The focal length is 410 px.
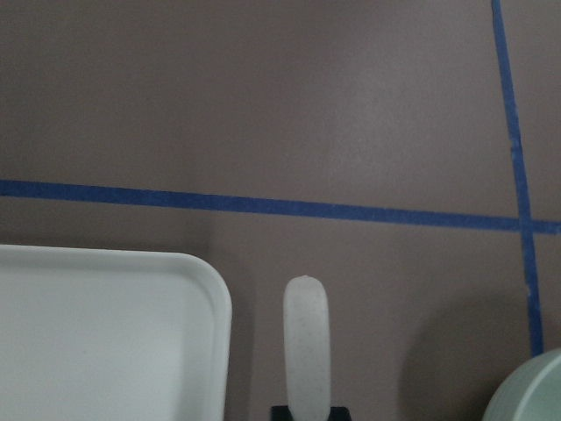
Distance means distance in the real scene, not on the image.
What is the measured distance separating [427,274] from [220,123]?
17.4 cm

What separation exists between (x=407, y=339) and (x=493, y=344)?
62mm

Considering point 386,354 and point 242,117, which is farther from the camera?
point 242,117

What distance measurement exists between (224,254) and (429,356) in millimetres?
148

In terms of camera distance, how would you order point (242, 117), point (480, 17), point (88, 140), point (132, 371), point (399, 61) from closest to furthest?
point (132, 371), point (88, 140), point (242, 117), point (399, 61), point (480, 17)

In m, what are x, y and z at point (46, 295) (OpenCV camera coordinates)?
(-0.132, 0.046, 0.228)

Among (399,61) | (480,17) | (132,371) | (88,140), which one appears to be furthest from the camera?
(480,17)

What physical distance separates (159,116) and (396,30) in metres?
0.20

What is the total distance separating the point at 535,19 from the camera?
35.5 centimetres

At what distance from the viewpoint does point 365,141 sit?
293 millimetres

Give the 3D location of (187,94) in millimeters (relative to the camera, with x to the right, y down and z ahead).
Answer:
(-63, -80, 276)

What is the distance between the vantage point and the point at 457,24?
336 millimetres

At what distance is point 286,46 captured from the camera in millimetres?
300

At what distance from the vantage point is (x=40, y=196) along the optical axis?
0.24 metres

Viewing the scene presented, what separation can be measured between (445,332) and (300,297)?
0.16 metres

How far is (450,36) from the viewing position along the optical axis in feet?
1.09

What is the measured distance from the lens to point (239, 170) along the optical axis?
0.27 meters

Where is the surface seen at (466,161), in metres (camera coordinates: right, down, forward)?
(0.139, -0.038, 0.306)

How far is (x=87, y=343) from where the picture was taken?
22.5cm

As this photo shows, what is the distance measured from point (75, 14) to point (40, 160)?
106mm

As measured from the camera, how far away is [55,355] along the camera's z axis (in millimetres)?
220

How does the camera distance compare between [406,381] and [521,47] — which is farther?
[521,47]

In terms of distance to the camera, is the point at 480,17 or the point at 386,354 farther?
the point at 480,17
